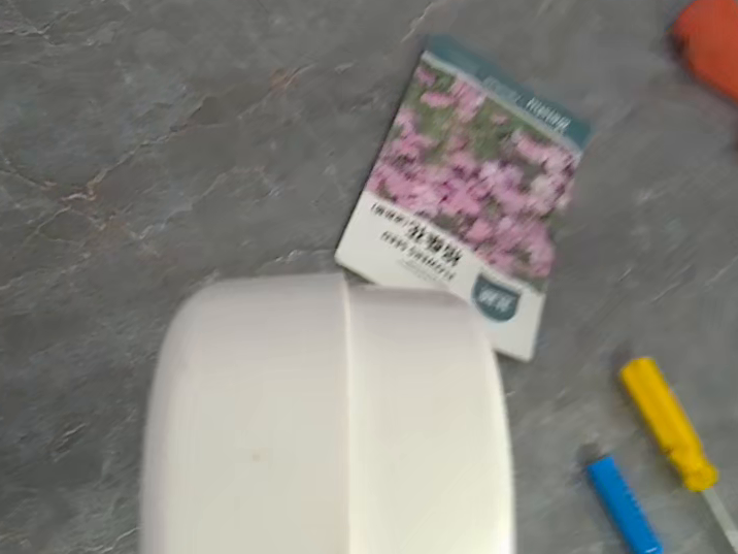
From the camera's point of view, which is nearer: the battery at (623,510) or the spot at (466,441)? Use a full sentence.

In the comparison between the battery at (623,510) and the spot at (466,441), the closer to the camera is the spot at (466,441).

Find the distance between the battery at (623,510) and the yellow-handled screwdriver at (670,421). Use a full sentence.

The distance separating the battery at (623,510) and the yellow-handled screwdriver at (670,421) is roughly 5.5 cm.

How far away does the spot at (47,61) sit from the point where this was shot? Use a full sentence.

As far as I can tell, the spot at (47,61) is 33.9 cm from the camera.

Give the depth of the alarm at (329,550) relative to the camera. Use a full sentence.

Relative to the camera, the alarm at (329,550) sits at a depth of 6.1 cm.

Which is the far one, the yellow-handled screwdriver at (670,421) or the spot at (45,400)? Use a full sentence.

Comparing how far the yellow-handled screwdriver at (670,421) and the spot at (45,400) are from the camera, the farther is the yellow-handled screwdriver at (670,421).

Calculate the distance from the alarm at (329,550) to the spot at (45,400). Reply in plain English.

Straight-line distance, the alarm at (329,550) to the spot at (45,400): 24.4 cm.

